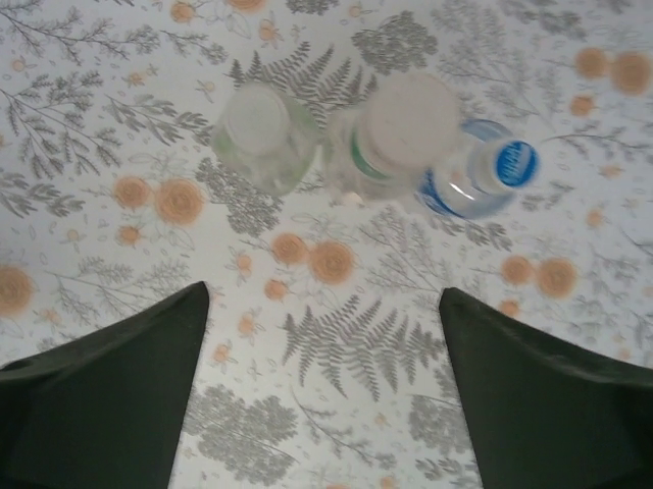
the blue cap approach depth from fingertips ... 8.6 cm
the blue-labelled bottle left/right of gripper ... Right
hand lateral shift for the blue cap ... 9.8 cm to the right
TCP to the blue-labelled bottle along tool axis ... 9.9 cm
